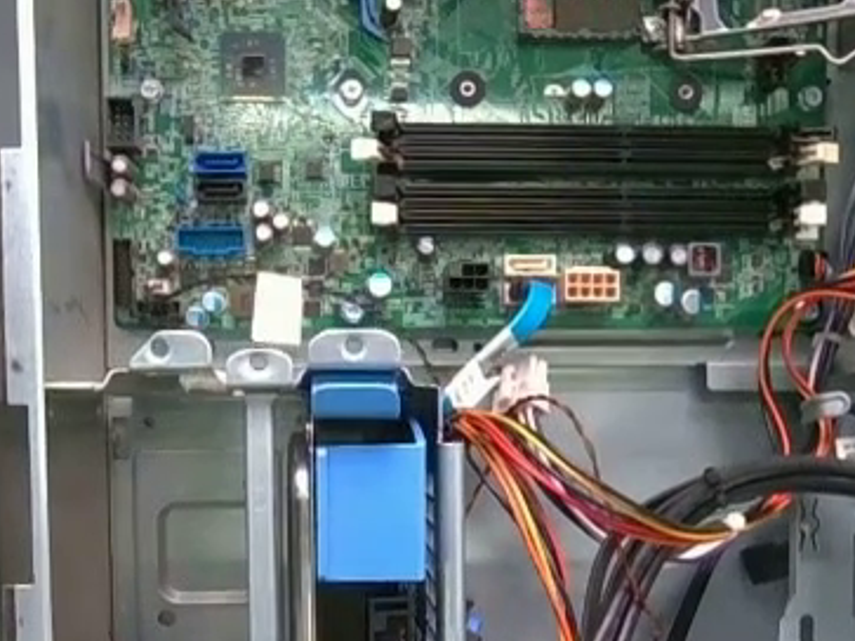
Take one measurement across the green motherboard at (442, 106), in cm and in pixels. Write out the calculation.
True span: about 24.2 cm
Endpoints: (107, 106), (823, 106)
Span in pixels = 823 - 107 = 716 px
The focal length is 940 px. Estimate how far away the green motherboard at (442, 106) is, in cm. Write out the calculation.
Distance = focal length * true span / span in pixels = 940 * 24.2 / 716 = 31.8 cm
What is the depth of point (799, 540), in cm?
28.7
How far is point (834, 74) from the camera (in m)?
0.331
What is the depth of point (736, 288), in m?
0.324
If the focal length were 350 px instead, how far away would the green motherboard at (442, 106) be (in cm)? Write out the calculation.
Distance = focal length * true span / span in pixels = 350 * 24.2 / 716 = 11.8 cm
